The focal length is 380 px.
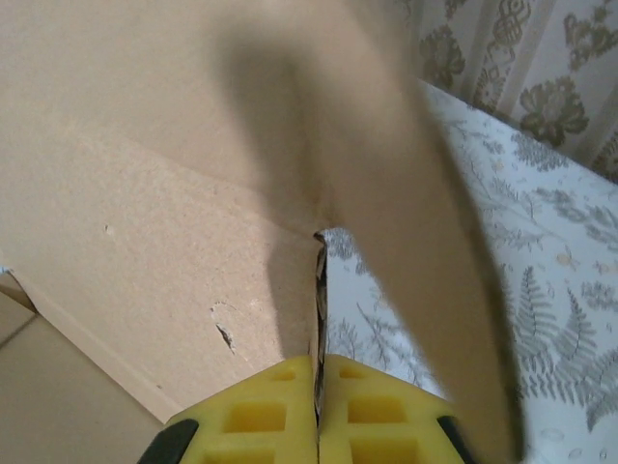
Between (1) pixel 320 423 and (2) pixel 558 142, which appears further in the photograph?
(2) pixel 558 142

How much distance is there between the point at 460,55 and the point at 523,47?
7.5 cm

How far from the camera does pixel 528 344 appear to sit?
25.8cm

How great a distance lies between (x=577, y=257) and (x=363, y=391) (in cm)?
29.8

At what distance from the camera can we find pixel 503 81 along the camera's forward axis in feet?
1.275

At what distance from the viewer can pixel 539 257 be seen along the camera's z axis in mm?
297

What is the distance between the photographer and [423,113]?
1.364ft

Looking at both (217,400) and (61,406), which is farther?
(61,406)

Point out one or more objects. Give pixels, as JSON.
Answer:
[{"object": "small nick", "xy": [224, 334]}]

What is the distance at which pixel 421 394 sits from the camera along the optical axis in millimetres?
70

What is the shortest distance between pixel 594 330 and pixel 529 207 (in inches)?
4.42

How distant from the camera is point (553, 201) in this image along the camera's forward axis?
12.89 inches

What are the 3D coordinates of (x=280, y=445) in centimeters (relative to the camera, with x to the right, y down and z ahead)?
(-0.5, 3.3, 5.8)

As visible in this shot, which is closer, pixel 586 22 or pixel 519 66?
pixel 586 22

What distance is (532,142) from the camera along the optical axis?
1.222 feet

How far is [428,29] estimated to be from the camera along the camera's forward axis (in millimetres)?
432

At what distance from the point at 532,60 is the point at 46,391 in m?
0.485

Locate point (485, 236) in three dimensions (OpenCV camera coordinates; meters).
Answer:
(0.145, 0.004, 0.314)
